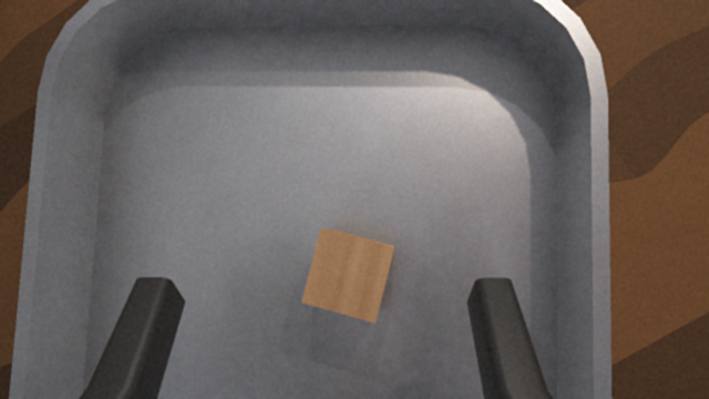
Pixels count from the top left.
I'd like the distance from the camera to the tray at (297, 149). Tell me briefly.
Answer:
Close to 6.7 inches.
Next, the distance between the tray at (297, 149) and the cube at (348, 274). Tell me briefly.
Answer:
I'd say 2.2 inches.
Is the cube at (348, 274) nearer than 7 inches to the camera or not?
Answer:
yes
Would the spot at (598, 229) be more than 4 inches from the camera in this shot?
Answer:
yes
